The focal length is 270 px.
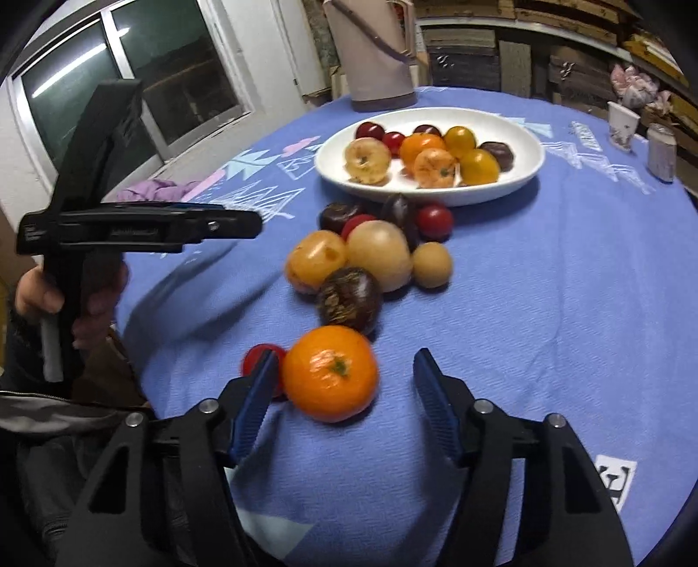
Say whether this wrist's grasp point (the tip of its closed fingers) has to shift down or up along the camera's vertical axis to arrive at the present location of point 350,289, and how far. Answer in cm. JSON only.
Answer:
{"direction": "up", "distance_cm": 3.5}

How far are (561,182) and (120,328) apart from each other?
52.1cm

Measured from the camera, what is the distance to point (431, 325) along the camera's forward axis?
0.491ft

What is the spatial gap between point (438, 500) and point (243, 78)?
1.719 meters

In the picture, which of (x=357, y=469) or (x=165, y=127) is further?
(x=165, y=127)

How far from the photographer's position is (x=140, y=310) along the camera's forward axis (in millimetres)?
233

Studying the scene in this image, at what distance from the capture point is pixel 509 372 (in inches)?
4.63

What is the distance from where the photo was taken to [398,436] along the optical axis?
0.371ft

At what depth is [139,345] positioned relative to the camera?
0.650 ft

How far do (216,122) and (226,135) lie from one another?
0.120m

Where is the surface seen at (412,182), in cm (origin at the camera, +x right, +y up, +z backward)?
(6.6, 10.3, -24.2)

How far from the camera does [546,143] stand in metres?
0.268

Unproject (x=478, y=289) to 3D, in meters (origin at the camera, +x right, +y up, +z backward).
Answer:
(0.085, -0.001, -0.156)

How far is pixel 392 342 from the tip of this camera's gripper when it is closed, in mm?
33

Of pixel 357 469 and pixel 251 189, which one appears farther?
pixel 251 189

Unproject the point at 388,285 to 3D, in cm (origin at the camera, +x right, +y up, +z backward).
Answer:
(2.6, 0.1, -15.5)

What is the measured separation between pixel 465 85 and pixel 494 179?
1.385 meters

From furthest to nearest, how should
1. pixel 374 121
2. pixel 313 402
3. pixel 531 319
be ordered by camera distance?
pixel 374 121, pixel 531 319, pixel 313 402

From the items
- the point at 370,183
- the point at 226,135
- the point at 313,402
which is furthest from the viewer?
the point at 226,135

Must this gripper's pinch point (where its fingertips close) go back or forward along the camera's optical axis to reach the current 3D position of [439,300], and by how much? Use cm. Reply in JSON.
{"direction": "forward", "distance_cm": 2.9}

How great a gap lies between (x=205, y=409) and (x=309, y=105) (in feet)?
5.891

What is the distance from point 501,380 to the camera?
11.6cm

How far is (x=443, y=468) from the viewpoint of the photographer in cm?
9.6

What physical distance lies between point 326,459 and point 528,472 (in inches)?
3.61

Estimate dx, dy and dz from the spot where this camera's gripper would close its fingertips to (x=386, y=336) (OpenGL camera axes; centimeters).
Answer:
(2.3, 0.8, -2.3)

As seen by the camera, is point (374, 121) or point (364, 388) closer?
point (364, 388)

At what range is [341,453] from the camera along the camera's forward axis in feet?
0.370
